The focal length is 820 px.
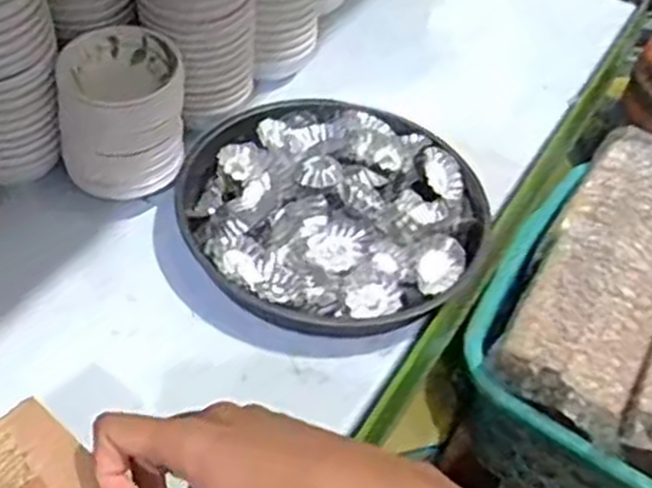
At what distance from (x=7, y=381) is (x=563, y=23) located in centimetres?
65.3

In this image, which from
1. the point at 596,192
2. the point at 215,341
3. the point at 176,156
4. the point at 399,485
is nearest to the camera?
the point at 399,485

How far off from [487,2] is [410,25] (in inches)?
3.26

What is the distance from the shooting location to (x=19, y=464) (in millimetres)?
378

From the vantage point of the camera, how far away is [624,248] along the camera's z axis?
0.669 metres

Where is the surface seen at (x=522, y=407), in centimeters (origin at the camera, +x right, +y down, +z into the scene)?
(13.3, 11.1, 61.0)

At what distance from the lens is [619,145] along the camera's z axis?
0.753 meters

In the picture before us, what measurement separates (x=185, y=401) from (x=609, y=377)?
289mm

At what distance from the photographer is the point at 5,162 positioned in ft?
1.851

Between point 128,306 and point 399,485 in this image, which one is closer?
point 399,485

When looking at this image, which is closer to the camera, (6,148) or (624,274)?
(6,148)

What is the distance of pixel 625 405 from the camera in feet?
1.943

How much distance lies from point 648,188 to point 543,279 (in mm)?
142

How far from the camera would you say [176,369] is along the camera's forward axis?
1.705ft

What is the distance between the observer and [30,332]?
530 millimetres

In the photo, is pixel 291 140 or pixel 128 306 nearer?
pixel 128 306

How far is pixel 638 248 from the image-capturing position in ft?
2.204

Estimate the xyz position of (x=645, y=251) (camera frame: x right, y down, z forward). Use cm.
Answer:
(24.0, 0.3, 67.1)

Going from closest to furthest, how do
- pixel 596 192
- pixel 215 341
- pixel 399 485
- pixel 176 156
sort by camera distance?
pixel 399 485, pixel 215 341, pixel 176 156, pixel 596 192

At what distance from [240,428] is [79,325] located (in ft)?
0.708

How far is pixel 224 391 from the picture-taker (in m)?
0.515

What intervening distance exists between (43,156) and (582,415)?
0.410m

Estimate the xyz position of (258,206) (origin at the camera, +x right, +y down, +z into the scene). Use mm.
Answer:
(-48, -26, 568)
